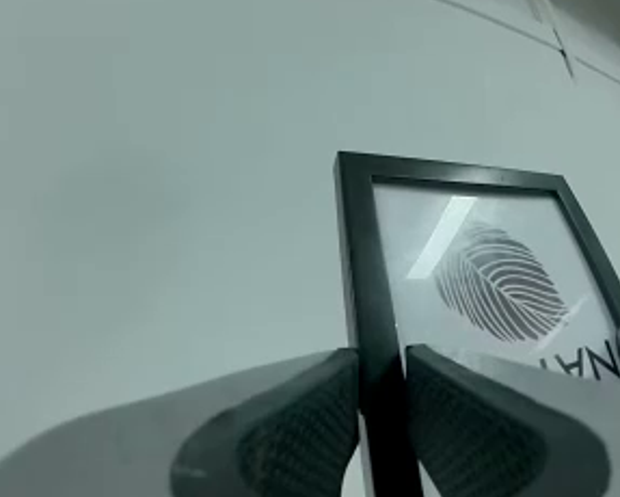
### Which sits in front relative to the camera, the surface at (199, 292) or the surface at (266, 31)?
the surface at (199, 292)

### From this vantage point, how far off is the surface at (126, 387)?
19.6 inches

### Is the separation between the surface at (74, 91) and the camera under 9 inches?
no

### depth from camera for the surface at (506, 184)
6.0 inches

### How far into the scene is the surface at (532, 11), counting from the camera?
37.5 inches

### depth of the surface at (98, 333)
19.8 inches

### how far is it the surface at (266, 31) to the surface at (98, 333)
27.1 inches

